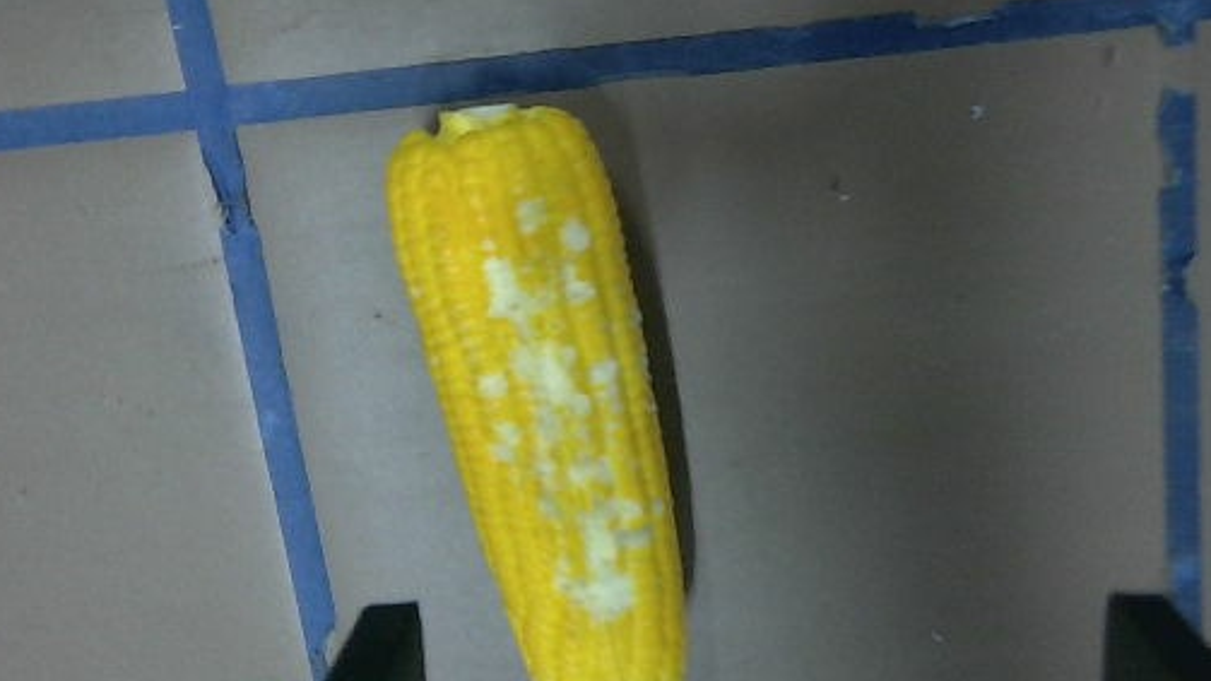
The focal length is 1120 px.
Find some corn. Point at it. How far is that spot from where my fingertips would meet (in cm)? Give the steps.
Where the fingertips would meet: pixel (755, 626), depth ≈ 16.0 cm
Corn: pixel (509, 246), depth ≈ 23.6 cm
Ahead = object depth - fingertip depth = 23.6 - 16.0 = 7.6 cm
Right of the fingertips ≈ -4.6 cm
Down from the fingertips ≈ -5.3 cm
Distance = √(ahead² + right² + down²) = √(7.6² + (-4.6)² + (-5.3)²) = 10.3 cm
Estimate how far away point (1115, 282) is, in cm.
28.9
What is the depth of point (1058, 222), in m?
0.285
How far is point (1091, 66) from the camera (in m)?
0.276
